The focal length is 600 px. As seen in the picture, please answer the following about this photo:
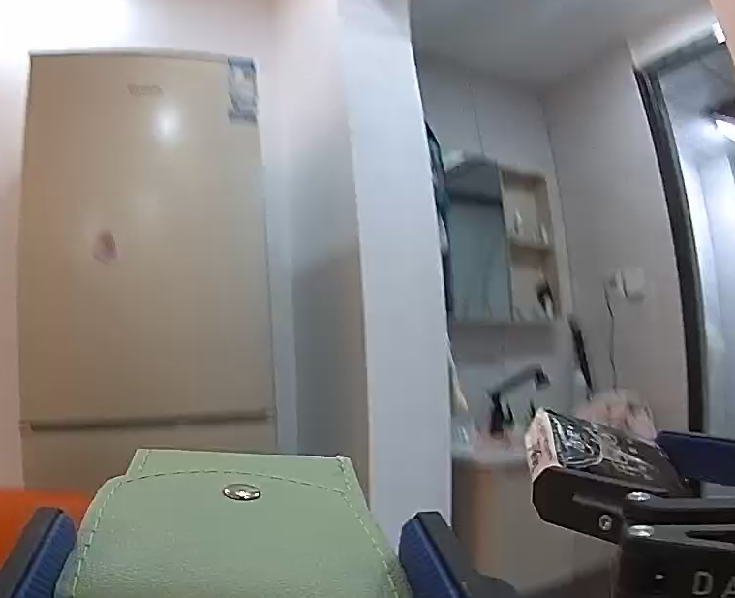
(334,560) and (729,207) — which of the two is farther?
(729,207)

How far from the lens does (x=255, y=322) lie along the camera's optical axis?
122.4 cm

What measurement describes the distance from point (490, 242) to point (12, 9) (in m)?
1.867

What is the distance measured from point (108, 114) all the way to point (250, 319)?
53.8 cm

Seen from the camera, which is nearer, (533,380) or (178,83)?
(178,83)

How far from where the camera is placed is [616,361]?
217.1 cm

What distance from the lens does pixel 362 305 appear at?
1444 mm

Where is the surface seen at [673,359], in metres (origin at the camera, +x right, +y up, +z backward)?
(1.124, -0.181, -1.950)

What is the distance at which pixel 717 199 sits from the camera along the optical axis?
121.21 inches

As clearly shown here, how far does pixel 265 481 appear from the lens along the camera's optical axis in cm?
13.8

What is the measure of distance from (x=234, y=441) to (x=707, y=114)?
9.608 feet

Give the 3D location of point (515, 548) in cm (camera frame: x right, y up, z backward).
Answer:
(44.4, -67.4, -153.7)

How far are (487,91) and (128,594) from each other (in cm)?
256.6

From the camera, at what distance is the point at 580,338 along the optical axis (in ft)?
7.659

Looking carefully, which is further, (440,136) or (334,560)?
(440,136)

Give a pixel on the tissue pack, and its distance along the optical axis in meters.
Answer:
(595, 449), 0.200 meters

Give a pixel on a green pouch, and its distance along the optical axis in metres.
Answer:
(236,550), 0.107 metres

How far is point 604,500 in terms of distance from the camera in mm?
173

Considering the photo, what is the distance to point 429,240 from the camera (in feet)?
5.114
